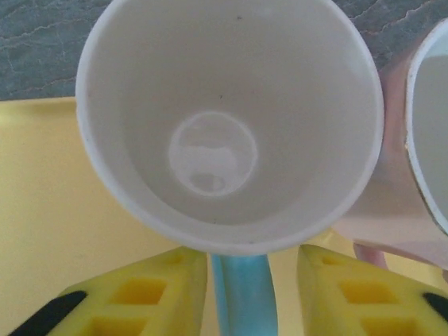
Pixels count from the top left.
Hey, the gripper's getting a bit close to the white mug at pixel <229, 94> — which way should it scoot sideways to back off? Right
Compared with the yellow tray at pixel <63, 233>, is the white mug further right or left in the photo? Right
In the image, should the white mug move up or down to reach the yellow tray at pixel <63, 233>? Down
